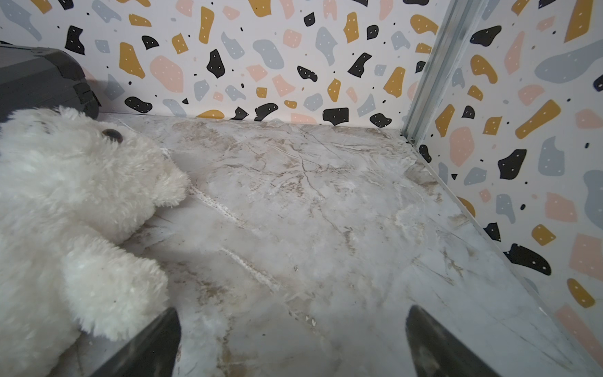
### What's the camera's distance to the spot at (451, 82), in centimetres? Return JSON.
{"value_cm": 43.1}

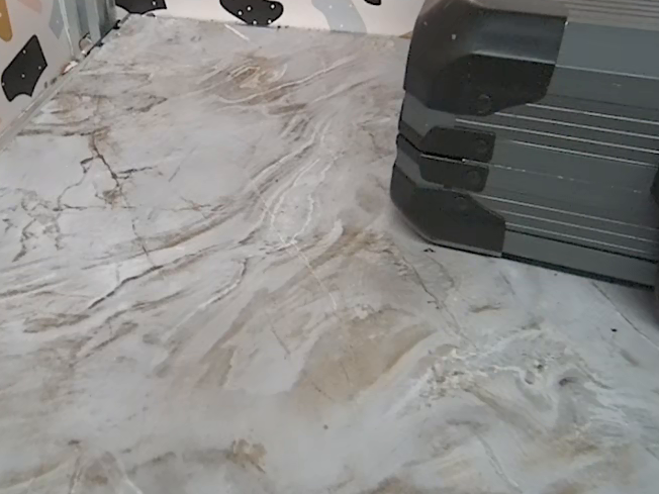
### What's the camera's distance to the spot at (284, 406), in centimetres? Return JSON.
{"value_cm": 24.9}

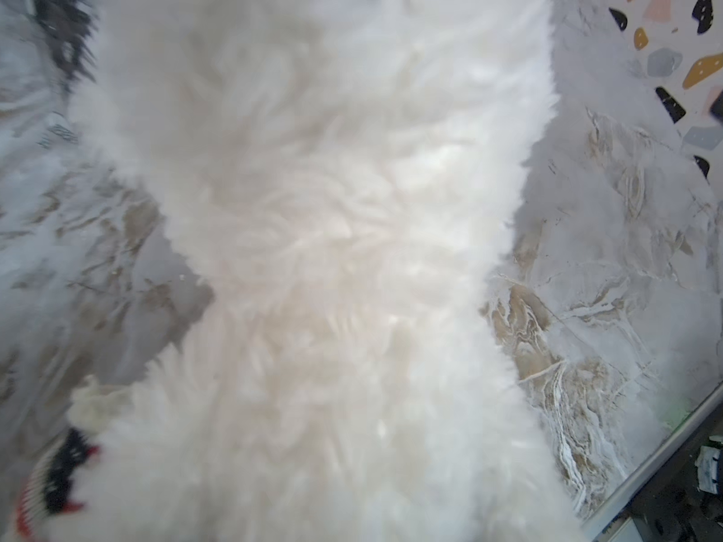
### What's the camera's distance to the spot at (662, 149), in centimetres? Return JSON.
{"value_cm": 39.5}

